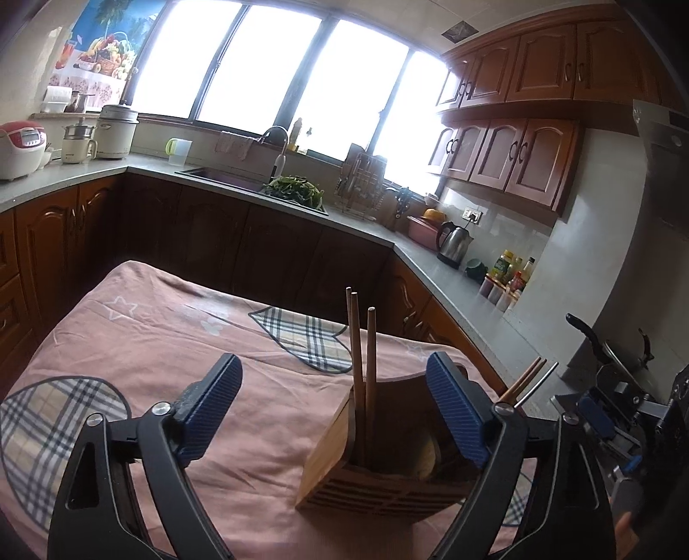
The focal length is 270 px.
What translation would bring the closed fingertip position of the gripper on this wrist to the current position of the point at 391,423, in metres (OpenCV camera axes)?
(0.051, 0.084, 0.068)

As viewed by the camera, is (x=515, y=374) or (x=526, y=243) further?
(x=526, y=243)

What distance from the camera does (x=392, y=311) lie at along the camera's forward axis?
113.0 cm

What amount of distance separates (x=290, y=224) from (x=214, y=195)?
15.05 inches

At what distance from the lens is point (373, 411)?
0.18m

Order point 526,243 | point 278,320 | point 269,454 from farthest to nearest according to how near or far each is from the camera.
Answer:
point 526,243, point 278,320, point 269,454

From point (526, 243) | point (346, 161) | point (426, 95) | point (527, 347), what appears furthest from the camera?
point (426, 95)

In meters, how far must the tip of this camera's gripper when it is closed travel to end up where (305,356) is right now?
0.29

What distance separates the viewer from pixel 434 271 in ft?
3.54

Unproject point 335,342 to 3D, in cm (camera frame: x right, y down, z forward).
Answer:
(0.7, 10.8, 47.4)

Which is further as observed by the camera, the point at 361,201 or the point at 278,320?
the point at 361,201

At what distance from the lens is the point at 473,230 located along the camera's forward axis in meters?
1.48

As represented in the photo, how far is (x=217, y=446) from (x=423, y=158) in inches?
79.25

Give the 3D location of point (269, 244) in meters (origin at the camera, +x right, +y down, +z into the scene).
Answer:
(-0.291, -0.179, 1.224)

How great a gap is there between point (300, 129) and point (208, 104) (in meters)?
0.76

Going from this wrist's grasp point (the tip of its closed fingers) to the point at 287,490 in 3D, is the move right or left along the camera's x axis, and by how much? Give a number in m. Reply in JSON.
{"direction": "left", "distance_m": 0.045}

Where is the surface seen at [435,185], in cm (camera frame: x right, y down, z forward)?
(82.7, -77.0, 190.4)

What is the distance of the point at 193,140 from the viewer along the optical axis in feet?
4.60

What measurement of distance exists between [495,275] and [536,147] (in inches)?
26.32

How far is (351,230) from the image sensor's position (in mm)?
1235

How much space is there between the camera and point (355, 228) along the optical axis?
126.3 cm

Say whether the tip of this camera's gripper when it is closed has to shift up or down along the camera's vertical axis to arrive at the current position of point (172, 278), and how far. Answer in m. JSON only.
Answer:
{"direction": "up", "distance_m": 0.044}

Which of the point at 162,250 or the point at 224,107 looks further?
the point at 224,107

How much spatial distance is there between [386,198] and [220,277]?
107.9 centimetres

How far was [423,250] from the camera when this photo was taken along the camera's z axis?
1445 millimetres

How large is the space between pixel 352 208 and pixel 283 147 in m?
0.57

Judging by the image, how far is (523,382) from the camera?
190mm
